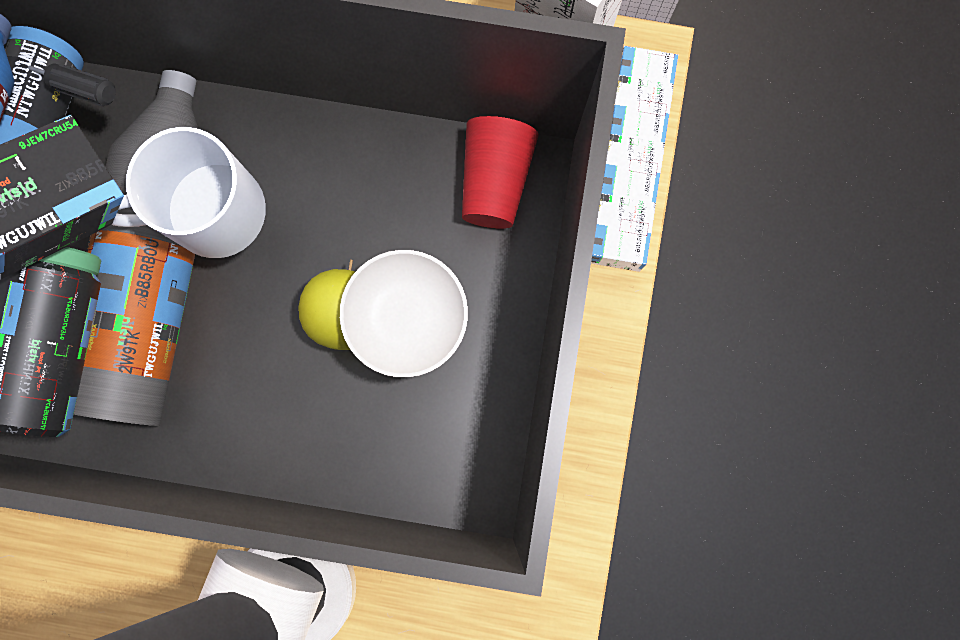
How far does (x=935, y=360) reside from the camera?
69.64 inches

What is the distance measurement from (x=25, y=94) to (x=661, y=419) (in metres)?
1.287

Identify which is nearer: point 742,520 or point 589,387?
point 589,387

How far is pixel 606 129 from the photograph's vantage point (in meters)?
0.645

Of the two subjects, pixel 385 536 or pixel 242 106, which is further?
pixel 242 106

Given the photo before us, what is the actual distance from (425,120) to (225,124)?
0.623ft

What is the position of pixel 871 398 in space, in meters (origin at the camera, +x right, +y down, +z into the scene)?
(0.753, 0.151, 1.759)

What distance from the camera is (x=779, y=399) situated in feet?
5.768

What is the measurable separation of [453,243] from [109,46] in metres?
0.356

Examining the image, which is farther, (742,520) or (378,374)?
(742,520)

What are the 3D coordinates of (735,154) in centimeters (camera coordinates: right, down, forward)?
(50.8, -32.9, 181.9)

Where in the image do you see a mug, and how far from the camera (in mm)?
[193, 193], 776 mm

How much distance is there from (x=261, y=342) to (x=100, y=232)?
0.550 ft

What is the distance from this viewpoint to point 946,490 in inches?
68.40

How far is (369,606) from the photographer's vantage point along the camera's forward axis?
32.14 inches

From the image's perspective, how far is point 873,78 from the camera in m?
1.840

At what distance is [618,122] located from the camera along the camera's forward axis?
2.743 ft

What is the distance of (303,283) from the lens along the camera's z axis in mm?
850

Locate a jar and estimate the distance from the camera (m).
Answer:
(45,341), 0.691 m
